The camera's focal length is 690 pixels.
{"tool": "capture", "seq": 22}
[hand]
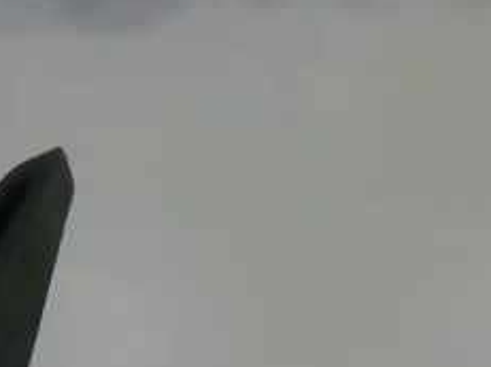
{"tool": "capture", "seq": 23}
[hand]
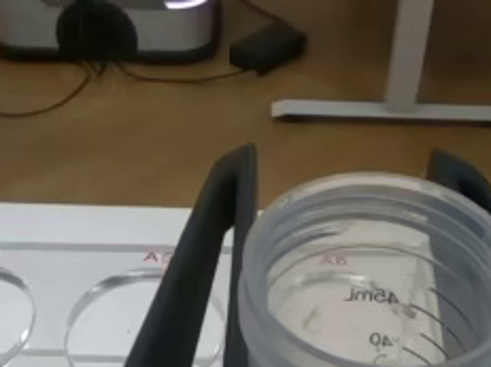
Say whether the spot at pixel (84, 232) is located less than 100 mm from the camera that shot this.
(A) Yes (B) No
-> (B) No
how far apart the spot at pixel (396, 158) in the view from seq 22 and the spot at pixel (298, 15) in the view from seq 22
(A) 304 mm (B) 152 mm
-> (B) 152 mm
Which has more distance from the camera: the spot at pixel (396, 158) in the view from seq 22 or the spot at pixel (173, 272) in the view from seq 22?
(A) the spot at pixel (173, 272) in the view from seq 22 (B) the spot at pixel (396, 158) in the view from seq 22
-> (B) the spot at pixel (396, 158) in the view from seq 22
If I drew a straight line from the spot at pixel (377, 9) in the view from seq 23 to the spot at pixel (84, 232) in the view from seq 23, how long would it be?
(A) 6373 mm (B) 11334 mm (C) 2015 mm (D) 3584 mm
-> (C) 2015 mm
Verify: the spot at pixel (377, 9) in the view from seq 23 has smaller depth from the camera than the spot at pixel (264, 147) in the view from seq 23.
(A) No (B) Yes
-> (A) No
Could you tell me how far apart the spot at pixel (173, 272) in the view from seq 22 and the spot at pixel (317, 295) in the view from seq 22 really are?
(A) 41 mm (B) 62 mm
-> (B) 62 mm
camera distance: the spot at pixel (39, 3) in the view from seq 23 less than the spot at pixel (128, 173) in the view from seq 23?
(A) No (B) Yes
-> (A) No
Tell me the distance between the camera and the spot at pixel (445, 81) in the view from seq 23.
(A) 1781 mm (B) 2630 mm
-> (A) 1781 mm
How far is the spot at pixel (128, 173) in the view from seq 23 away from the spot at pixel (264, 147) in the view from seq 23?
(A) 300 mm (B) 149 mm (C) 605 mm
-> (A) 300 mm
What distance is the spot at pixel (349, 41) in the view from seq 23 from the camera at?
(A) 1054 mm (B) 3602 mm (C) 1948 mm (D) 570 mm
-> (C) 1948 mm
